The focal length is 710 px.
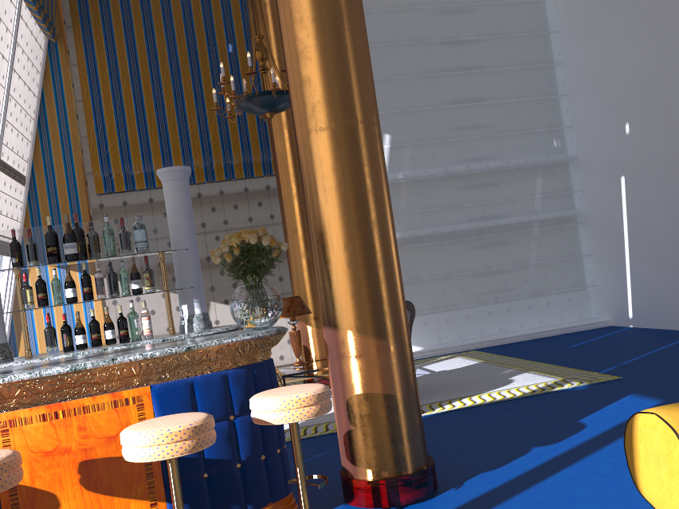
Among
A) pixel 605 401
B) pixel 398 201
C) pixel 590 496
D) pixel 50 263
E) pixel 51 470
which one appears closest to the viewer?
pixel 51 470

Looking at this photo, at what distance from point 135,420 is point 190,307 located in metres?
1.51

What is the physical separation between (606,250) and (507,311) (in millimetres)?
1728

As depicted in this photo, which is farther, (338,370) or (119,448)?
(338,370)

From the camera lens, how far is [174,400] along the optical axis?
3.44 m

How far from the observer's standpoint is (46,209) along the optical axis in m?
9.55

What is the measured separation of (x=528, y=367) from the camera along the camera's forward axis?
25.6 ft

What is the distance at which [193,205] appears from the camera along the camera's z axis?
9.95 metres

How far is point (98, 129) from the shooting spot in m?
9.62

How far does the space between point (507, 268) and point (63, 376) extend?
27.3ft

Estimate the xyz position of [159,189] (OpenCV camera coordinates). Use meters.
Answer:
(-2.50, -0.89, 9.88)

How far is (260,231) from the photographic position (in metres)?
3.79

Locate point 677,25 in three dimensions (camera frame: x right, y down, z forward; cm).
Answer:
(404, -275, 846)

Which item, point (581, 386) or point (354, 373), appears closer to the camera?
point (354, 373)

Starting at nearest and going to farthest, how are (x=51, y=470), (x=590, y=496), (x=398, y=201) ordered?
(x=51, y=470), (x=590, y=496), (x=398, y=201)

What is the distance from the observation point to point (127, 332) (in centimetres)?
455

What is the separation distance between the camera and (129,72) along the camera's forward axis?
9748 millimetres

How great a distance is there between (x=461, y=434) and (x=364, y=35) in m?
2.96

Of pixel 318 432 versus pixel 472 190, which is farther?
pixel 472 190

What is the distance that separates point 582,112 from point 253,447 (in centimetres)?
872

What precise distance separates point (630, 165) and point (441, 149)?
2.64 m

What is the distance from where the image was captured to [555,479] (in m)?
3.91

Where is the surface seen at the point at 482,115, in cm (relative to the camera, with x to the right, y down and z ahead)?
(216, -211, 1070)
